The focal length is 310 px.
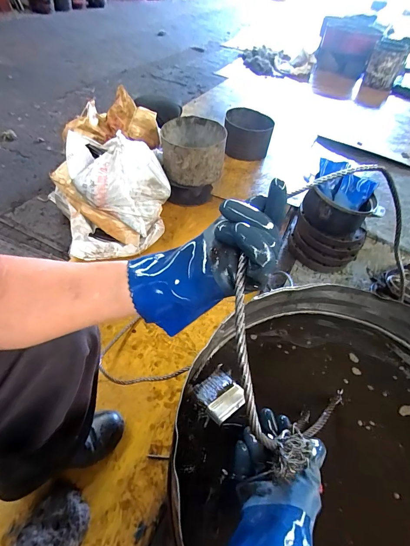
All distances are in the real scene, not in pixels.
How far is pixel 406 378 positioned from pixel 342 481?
0.25 meters

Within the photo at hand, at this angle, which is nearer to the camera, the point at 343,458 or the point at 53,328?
the point at 53,328

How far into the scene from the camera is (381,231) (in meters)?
1.39

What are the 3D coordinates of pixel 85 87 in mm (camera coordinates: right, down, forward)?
(-765, -1188, 1981)

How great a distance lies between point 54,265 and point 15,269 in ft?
0.12

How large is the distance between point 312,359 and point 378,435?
155 millimetres

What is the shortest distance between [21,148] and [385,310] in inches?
68.90

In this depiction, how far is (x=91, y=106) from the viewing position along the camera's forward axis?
1.23m

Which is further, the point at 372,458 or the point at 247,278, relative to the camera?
the point at 372,458

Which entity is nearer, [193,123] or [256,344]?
[256,344]

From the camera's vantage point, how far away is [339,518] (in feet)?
1.39

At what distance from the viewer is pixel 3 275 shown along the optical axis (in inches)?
12.72

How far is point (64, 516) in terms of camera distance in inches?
25.68

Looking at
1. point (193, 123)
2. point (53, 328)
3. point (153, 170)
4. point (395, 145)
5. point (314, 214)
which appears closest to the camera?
point (53, 328)

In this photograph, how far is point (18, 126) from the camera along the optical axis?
5.530 ft

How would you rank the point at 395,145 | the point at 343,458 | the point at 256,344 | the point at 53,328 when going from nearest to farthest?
the point at 53,328
the point at 343,458
the point at 256,344
the point at 395,145

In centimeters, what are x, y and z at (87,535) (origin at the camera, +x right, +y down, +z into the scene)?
(-24.6, 55.2, 65.0)

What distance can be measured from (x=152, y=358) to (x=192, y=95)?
2008 millimetres

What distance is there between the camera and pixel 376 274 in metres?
1.20

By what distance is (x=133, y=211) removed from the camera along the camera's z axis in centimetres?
121.3

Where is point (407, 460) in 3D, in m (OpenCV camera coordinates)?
(0.321, 0.297, 0.490)

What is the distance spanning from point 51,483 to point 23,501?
60 mm

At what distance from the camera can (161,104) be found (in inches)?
60.94
